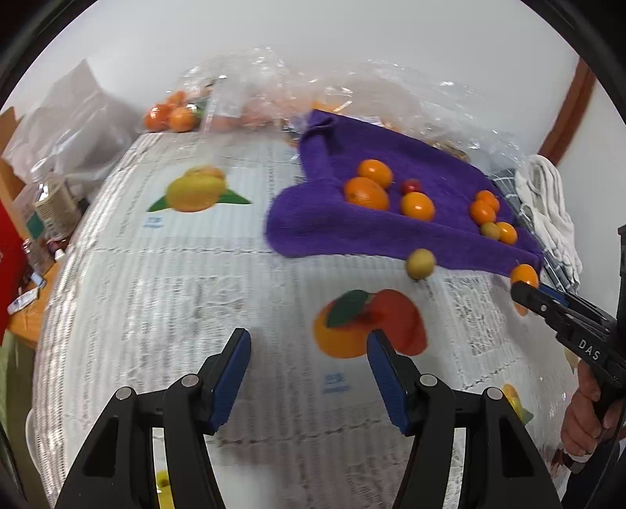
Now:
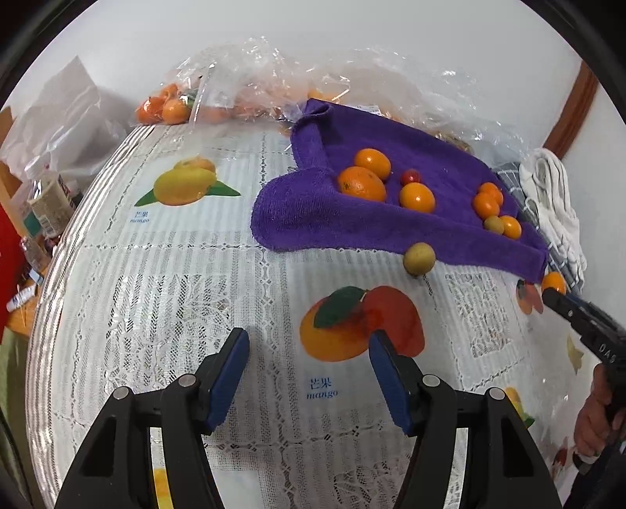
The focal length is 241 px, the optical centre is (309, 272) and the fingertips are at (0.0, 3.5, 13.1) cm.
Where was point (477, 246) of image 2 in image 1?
[473, 251]
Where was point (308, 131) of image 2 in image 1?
[315, 142]
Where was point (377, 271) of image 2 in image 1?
[381, 276]
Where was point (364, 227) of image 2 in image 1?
[368, 234]
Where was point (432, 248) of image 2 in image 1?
[432, 254]
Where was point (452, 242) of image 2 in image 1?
[449, 248]
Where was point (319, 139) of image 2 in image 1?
[325, 151]
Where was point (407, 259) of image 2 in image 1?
[409, 264]
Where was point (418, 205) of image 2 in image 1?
[418, 213]
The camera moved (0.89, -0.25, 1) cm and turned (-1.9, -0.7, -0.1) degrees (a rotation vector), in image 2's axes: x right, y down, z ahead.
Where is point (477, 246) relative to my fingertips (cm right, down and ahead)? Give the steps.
Same point in image 1: (473, 251)
Lens distortion: too large to triangulate
Depth by eye ≈ 17.7 cm
Right of the camera ≈ 15.1 cm
Down from the camera ≈ -2.3 cm
From the fingertips = (right, down, depth) − fingertips = (15.1, -2.3, 17.7) − (0.0, 3.5, 13.1) = (15.1, -5.8, 4.6) cm
Is that point where the fingertips would close? no
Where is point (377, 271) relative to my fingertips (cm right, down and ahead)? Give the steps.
Same point in image 1: (381, 276)
Lens distortion: small
Without the rotation = (381, 276) rotated by (1.9, 0.7, 0.1) degrees = (384, 268)
Shift in x = 384 − 377 = 7 px, too small to triangulate
Depth by eye ≈ 16.6 cm
Right of the camera = (x − centre x) × depth / focal length = (377 − 309) × 16.6 / 241 = 4.7 cm
Down from the camera = (y − centre y) × depth / focal length = (271 − 272) × 16.6 / 241 = -0.1 cm
From the fingertips = (right, down, depth) − fingertips = (4.7, -0.1, 16.6) − (0.0, 3.5, 13.1) = (4.7, -3.6, 3.5) cm
Is that point where the fingertips would close? no
